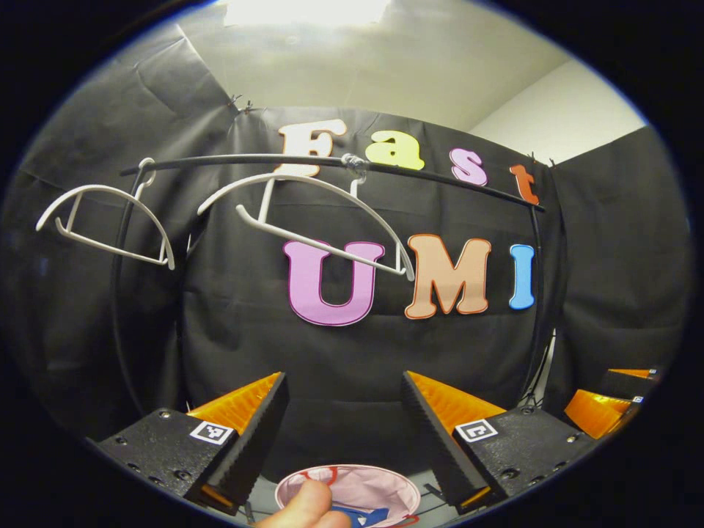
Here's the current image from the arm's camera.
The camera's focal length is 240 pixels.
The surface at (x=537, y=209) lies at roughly 421 mm from the camera.
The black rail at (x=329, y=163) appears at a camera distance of 325 mm.
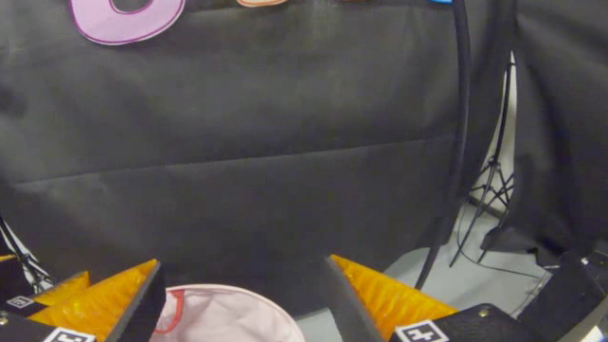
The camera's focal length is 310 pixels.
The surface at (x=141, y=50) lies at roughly 486 mm from the camera.
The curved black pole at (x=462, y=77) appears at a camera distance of 330 mm.
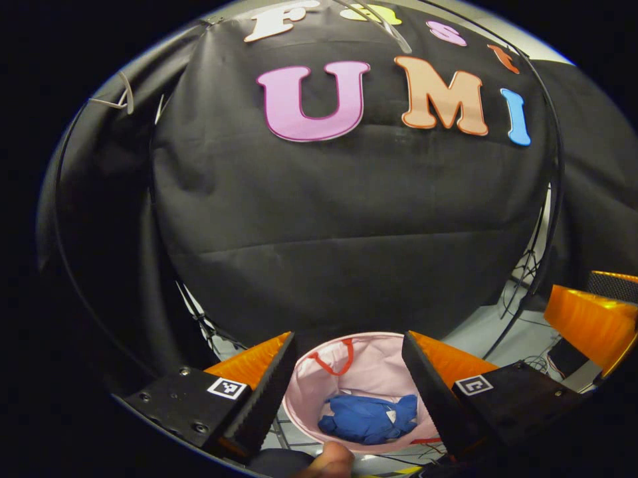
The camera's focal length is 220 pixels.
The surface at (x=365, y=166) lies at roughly 506 mm from the camera.
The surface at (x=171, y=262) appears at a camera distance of 527 mm.
